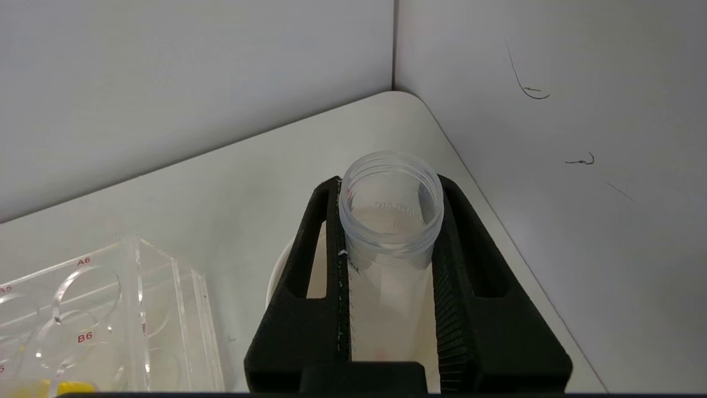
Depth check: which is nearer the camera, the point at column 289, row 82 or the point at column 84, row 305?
The point at column 84, row 305 is closest.
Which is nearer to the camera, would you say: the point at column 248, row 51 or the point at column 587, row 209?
The point at column 587, row 209 is closer to the camera.
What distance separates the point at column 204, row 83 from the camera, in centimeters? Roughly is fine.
It's about 25 cm away.
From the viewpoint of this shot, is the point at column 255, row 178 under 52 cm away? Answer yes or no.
Yes
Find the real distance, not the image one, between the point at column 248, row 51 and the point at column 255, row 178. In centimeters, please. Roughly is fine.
Looks like 9 cm.
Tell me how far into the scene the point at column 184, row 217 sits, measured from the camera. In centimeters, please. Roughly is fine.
Looks like 26 cm.
